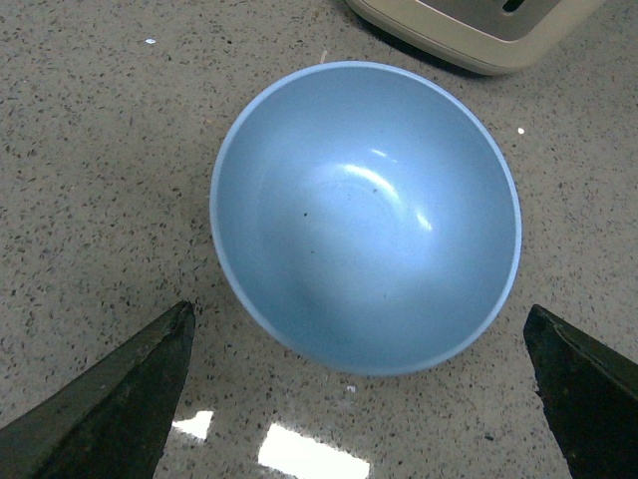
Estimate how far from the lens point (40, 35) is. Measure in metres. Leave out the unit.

0.206

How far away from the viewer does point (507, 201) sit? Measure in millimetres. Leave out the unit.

185

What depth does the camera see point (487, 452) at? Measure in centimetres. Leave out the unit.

20.6

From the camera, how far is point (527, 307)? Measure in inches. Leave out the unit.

9.1

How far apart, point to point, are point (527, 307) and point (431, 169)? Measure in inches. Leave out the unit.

4.0

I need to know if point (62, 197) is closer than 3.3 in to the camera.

No

